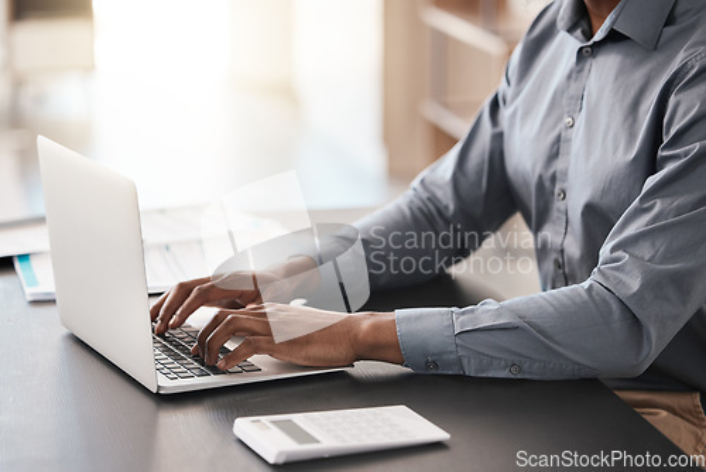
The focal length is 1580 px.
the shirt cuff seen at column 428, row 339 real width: 0.06 m
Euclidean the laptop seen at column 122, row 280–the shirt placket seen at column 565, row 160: 0.60 m
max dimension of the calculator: 0.19 m
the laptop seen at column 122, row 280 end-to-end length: 0.31 m
